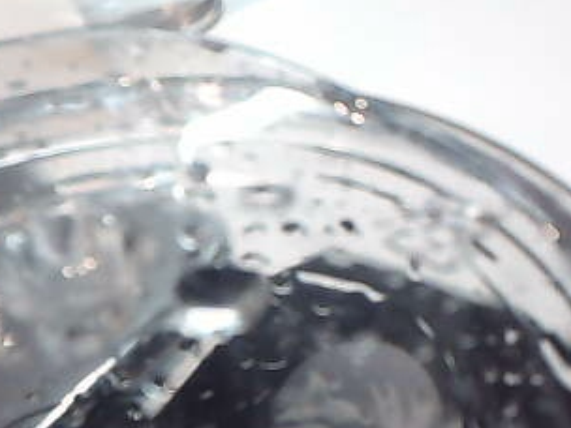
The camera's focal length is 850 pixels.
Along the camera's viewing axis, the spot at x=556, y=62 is 12 inches out.
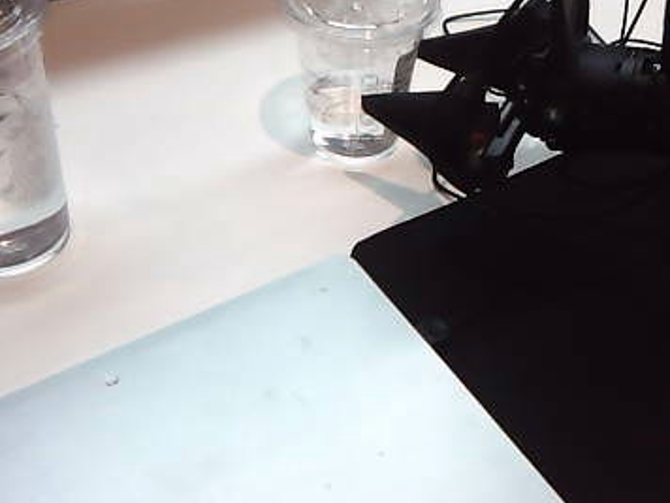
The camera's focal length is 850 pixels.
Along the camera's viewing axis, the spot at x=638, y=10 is 27 inches out.
